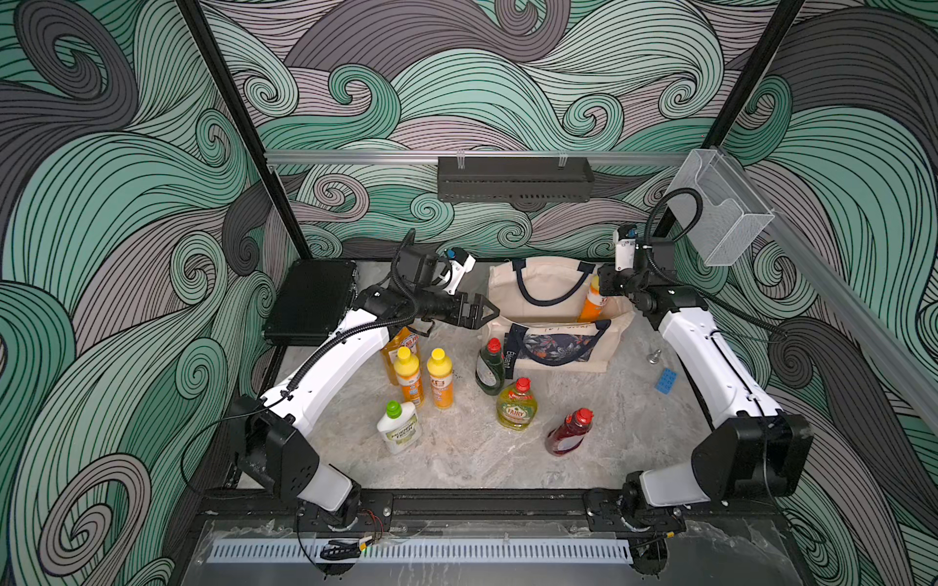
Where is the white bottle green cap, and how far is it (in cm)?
(400, 429), 74.7 cm
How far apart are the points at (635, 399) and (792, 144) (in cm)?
65.8
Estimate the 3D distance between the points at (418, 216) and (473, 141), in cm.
30.5
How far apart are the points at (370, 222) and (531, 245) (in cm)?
55.3
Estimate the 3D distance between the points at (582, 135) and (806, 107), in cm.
43.8
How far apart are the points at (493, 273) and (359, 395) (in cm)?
46.8
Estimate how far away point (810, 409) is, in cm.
69.3
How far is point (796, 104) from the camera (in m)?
0.723
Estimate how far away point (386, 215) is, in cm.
114.8
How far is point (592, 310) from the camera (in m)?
0.900
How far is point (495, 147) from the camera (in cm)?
96.4
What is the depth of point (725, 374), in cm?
46.4
